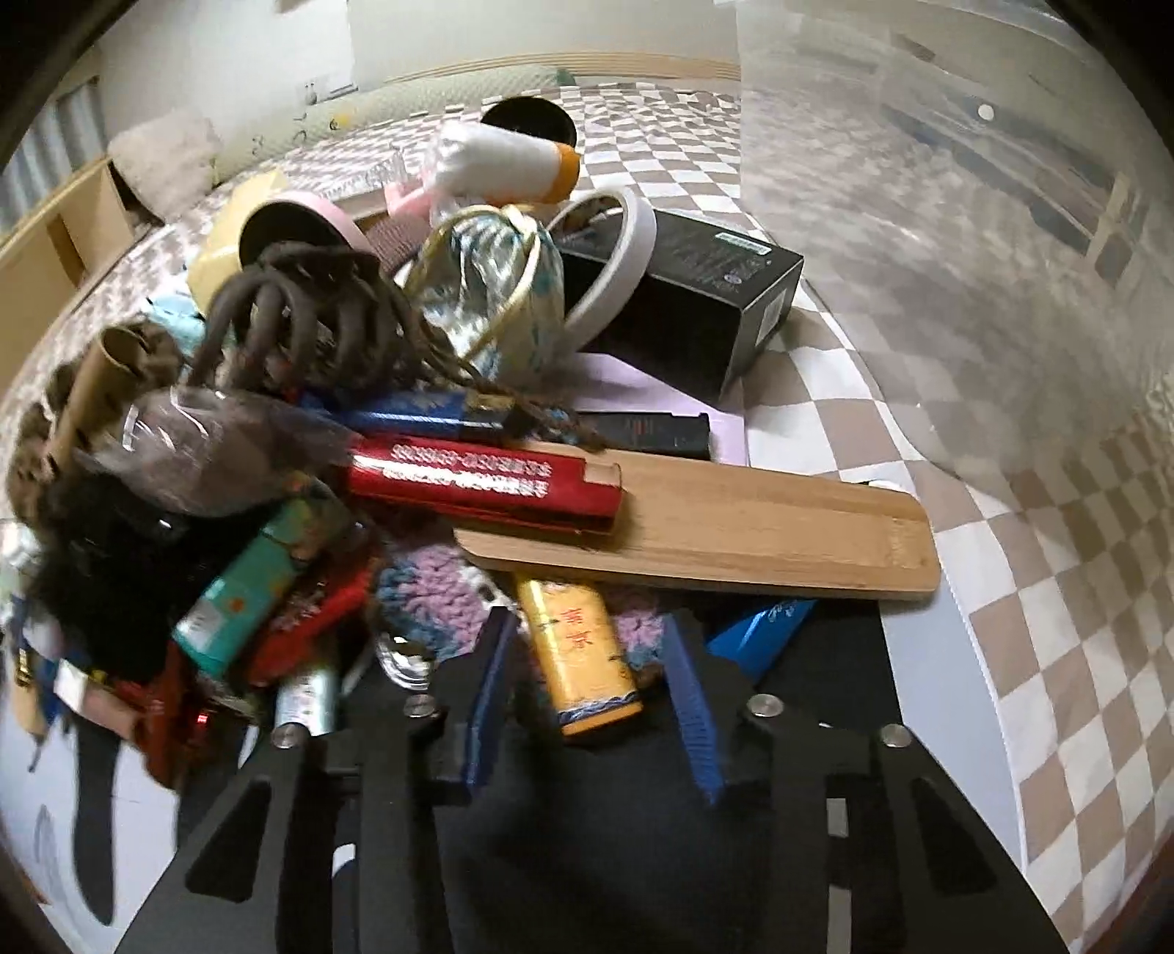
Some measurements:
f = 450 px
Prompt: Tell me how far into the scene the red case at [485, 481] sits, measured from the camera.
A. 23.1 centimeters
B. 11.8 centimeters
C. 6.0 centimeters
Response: B

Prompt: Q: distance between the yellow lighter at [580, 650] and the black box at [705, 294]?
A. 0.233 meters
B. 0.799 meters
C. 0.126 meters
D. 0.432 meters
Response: C

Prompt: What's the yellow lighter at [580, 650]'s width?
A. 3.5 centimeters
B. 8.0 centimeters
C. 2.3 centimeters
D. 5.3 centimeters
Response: C

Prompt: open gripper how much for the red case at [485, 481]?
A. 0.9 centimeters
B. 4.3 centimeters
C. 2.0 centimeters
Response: C

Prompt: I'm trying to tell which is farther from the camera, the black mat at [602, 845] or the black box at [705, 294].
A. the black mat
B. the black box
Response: B

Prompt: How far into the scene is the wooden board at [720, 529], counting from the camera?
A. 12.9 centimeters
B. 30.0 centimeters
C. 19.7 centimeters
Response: A

